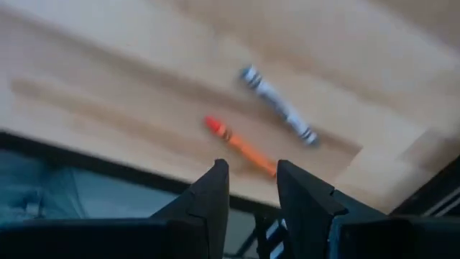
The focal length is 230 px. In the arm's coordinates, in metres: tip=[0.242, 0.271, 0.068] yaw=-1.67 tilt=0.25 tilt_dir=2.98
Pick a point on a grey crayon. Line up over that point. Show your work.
Grey crayon: pixel (279, 107)
Where the gripper would land: (250, 95)
Gap right in the image ≈ 0.022 m
Gap up in the image ≈ -0.010 m
Image right, in the arm's axes = (cos(yaw), sin(yaw)) = (cos(-1.67), sin(-1.67)) = (-0.099, -0.995)
Image up, in the arm's axes = (-sin(yaw), cos(yaw)) = (0.995, -0.099)
Move = gap right × image right + gap up × image up = 0.022 × (-0.099, -0.995) + (-0.010) × (0.995, -0.099) = (-0.012, -0.021) m
New position = tip + move = (0.242, 0.271) + (-0.012, -0.021) = (0.230, 0.250) m
Length of the move = √((-0.012)² + (-0.021)²) = 0.024 m
Already lined up (within 0.02 m)? 0.024 ≥ 0.02, so no
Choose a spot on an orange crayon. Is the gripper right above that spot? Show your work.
Orange crayon: pixel (241, 147)
Where the gripper would land: (250, 95)
Gap right in the image ≈ -0.006 m
Gap up in the image ≈ -0.047 m
Image right, in the arm's axes = (cos(yaw), sin(yaw)) = (cos(-1.67), sin(-1.67)) = (-0.099, -0.995)
Image up, in the arm's axes = (-sin(yaw), cos(yaw)) = (0.995, -0.099)
Move = gap right × image right + gap up × image up = -0.006 × (-0.099, -0.995) + (-0.047) × (0.995, -0.099) = (-0.046, 0.011) m
New position = tip + move = (0.242, 0.271) + (-0.046, 0.011) = (0.196, 0.282) m
Length of the move = √((-0.046)² + 0.011²) = 0.047 m
Lined up (within 0.02 m)? 0.047 ≥ 0.02, so no
